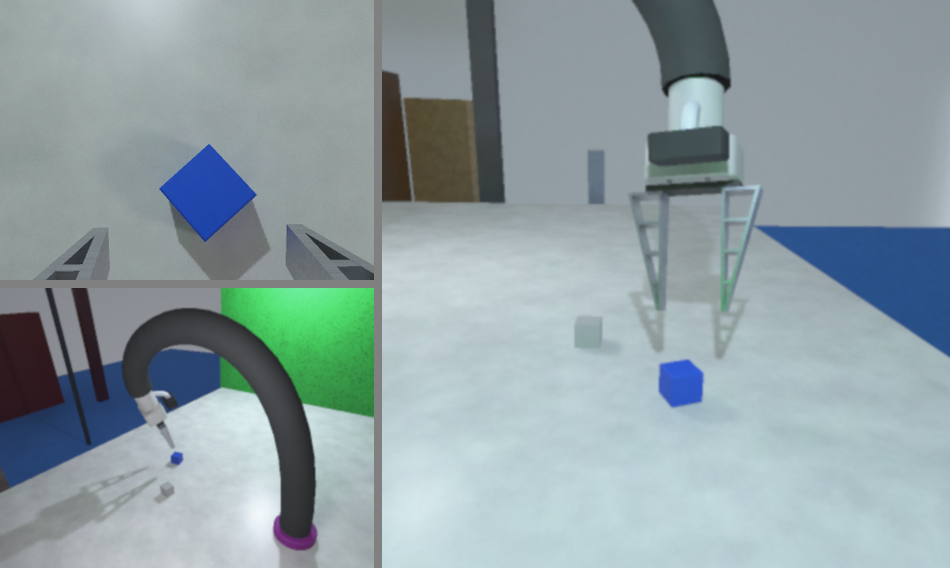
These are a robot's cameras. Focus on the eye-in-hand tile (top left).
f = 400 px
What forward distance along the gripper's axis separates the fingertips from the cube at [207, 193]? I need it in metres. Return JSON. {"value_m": 0.050}
